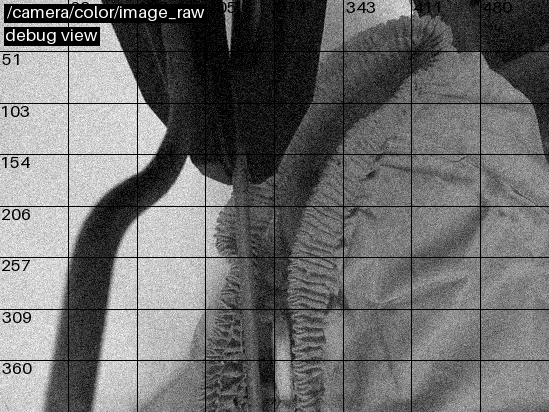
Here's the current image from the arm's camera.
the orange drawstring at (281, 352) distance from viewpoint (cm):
9.5
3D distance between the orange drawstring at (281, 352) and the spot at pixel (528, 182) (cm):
11.2
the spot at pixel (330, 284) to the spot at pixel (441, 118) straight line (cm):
6.5
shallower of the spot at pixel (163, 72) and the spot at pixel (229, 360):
spot at pixel (163, 72)
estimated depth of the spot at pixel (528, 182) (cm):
12.7
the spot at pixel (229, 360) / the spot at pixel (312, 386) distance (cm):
2.5
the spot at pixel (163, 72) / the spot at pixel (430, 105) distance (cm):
8.4
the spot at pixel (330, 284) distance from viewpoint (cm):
10.4
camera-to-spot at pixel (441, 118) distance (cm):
11.0
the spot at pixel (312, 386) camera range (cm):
9.7
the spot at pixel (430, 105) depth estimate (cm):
10.8
